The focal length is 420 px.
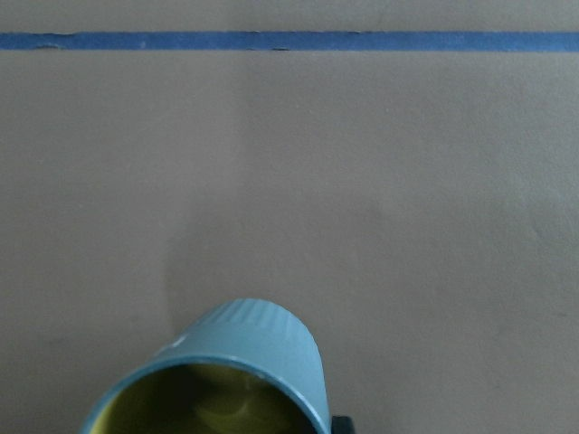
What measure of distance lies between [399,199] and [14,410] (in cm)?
25.2

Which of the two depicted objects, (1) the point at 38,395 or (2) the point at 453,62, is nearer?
(2) the point at 453,62

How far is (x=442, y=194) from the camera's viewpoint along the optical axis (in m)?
0.219

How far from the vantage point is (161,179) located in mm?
233

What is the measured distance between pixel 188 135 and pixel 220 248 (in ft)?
0.213

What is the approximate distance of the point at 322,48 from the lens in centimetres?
22.3

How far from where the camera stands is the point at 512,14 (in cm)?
21.4

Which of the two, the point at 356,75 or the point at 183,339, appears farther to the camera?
the point at 356,75

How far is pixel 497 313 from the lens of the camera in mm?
217

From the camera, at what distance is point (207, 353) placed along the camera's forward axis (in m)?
0.147

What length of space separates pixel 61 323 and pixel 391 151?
8.22 inches

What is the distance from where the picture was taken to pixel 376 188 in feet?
0.728

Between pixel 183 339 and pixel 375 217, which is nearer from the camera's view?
pixel 183 339

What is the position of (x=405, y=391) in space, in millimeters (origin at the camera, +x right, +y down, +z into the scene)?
(61, 93, 222)

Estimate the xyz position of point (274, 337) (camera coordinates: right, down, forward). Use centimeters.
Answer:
(-0.7, 5.2, 18.0)

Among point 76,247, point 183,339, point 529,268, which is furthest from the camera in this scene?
point 76,247

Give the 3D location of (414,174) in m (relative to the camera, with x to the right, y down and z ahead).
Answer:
(0.065, -0.021, 0.220)

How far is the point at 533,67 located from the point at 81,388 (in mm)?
301

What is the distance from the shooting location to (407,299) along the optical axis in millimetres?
221

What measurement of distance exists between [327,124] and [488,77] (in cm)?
8.5

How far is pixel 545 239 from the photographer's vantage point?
0.215 m

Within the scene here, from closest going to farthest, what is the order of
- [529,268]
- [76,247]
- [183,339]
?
[183,339]
[529,268]
[76,247]

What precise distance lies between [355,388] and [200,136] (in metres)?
0.161
